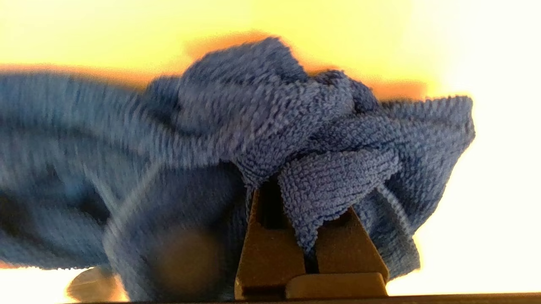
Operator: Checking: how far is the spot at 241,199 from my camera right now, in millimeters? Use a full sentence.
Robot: In this image, the depth of the spot at 241,199 is roughly 120 millimeters.
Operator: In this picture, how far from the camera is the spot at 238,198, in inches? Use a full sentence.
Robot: Along the camera's viewing axis, the spot at 238,198 is 4.7 inches out.
